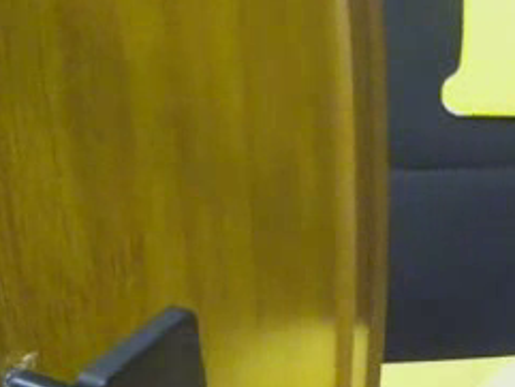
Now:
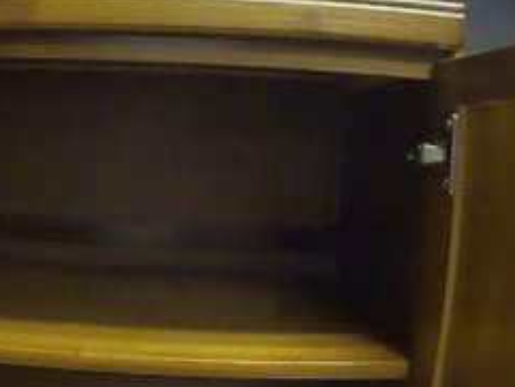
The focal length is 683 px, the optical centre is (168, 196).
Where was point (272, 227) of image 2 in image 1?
hidden
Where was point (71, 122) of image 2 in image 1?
out of view
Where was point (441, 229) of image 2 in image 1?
hidden
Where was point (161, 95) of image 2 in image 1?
out of view
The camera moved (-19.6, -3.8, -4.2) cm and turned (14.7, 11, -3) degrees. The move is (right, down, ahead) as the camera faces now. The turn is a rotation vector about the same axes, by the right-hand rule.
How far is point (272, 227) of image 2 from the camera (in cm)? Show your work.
In image 1: hidden, so can't triangulate
Estimated depth ~ 75.4 cm
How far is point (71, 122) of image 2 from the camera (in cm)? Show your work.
In image 1: out of view, so can't triangulate
Estimated depth ~ 74.3 cm
